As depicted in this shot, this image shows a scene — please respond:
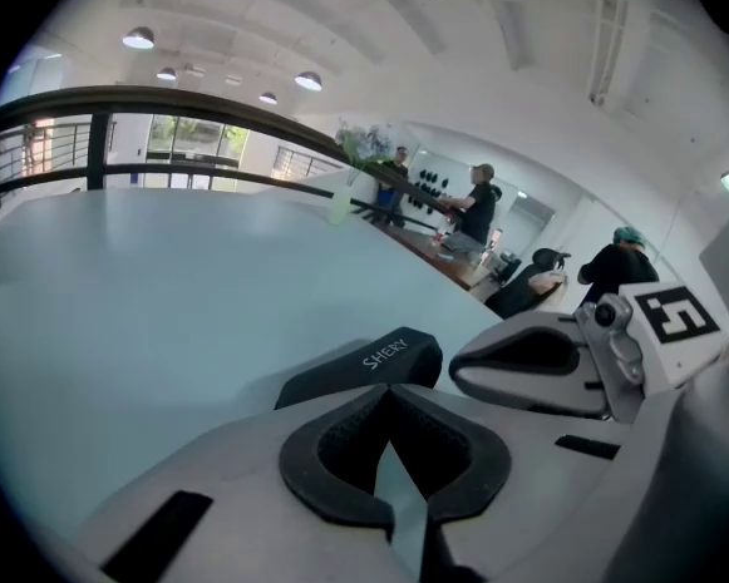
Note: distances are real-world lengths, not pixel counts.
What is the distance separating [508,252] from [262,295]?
16.091 ft

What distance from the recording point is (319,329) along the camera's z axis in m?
0.222

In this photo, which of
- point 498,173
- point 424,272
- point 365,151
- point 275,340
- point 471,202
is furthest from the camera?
point 498,173

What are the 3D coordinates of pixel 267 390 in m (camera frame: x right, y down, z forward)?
(-0.082, 0.082, 0.142)

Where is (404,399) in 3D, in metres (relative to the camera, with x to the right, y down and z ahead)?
(0.019, 0.054, 0.086)

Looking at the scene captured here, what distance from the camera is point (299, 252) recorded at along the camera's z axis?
1.156 ft

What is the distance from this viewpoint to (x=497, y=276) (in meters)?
3.898

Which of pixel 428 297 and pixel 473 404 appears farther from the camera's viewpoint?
pixel 428 297

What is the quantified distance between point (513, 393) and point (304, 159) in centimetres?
632.9

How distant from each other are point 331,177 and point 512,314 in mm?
2465

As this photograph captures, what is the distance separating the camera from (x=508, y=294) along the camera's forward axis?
1.024 m

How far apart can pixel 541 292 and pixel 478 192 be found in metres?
1.276

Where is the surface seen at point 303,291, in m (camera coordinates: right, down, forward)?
(-0.087, 0.000, 0.266)

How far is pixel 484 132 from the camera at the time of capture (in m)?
1.850

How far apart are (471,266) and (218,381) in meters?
1.343

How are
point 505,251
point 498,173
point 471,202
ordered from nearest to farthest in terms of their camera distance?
point 471,202 → point 498,173 → point 505,251

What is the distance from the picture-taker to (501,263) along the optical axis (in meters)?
3.793

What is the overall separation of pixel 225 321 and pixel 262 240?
21.1 centimetres

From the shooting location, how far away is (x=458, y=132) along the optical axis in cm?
212.1

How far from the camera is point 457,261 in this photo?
1.059 metres

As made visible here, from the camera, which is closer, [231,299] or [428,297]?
[231,299]

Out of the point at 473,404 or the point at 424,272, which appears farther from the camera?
the point at 424,272

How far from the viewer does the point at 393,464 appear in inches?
5.07
